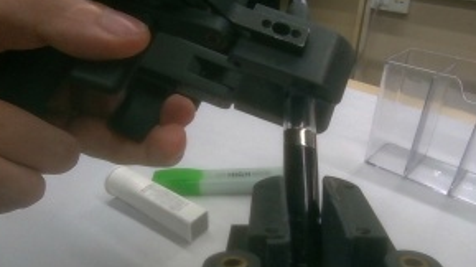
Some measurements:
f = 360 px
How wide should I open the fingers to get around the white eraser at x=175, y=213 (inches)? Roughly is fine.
1 in.
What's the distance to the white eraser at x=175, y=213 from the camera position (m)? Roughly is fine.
0.25 m.
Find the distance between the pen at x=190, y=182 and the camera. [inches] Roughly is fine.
12 in.
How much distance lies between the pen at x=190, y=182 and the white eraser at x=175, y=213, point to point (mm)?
51 mm.
